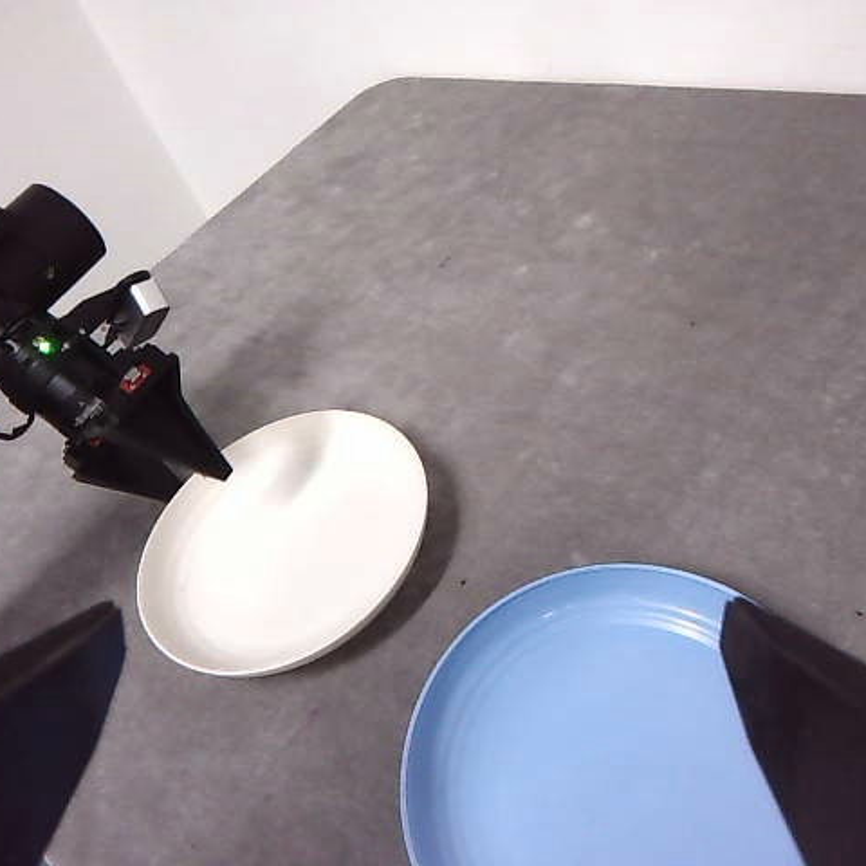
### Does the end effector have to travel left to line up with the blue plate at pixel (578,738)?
no

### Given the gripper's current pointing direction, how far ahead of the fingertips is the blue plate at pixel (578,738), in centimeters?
20.3

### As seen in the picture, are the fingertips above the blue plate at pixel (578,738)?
yes

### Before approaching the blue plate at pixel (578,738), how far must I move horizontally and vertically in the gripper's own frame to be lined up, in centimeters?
right: 7.3; down: 20.4

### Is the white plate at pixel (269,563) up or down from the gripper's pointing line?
down

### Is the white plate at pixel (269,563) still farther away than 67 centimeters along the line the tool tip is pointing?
no

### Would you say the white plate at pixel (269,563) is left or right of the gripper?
left

